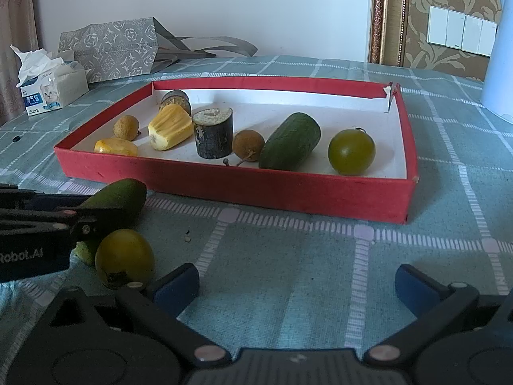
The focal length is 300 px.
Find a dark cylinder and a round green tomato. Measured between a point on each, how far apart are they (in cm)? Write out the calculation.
Dark cylinder: at (213, 124), depth ≈ 23.0 cm
Round green tomato: at (351, 148), depth ≈ 21.0 cm
Gap in the image plane ≈ 10.8 cm
Depth gap = 23.0 − 21.0 = 2.0 cm
Distance = √(gap in the image plane² + depth gap²) = √(10.8² + 2.0²) = 11.0 cm
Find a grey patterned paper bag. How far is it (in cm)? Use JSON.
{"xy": [134, 47], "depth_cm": 47.8}
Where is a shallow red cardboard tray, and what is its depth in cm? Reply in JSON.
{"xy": [329, 195], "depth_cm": 17.9}
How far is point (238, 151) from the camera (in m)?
0.23
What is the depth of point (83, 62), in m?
0.47
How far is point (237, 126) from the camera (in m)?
0.30
